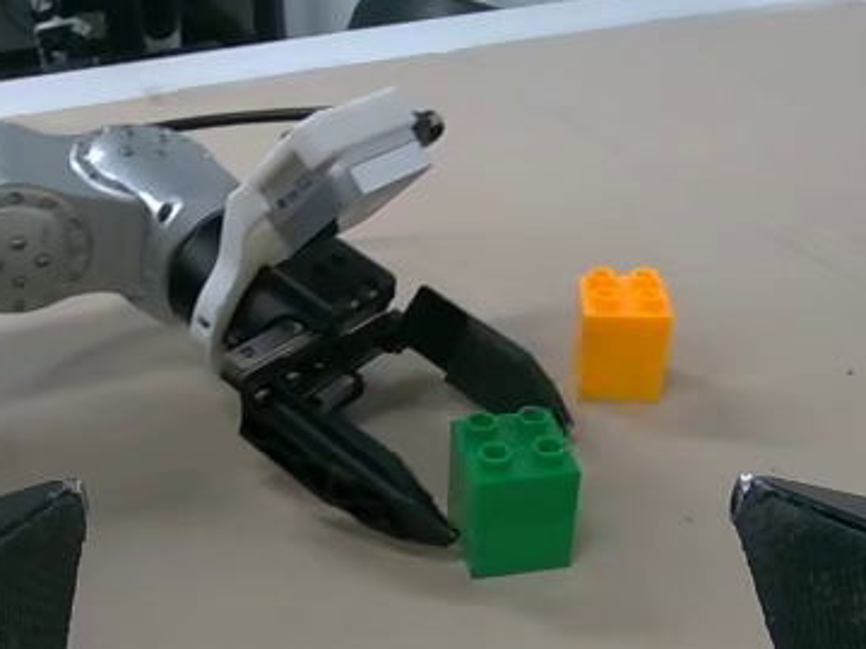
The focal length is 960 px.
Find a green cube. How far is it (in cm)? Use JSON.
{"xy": [515, 479], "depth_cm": 25.8}
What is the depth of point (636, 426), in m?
0.34
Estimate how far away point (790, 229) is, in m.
0.47
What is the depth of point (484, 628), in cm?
26.4
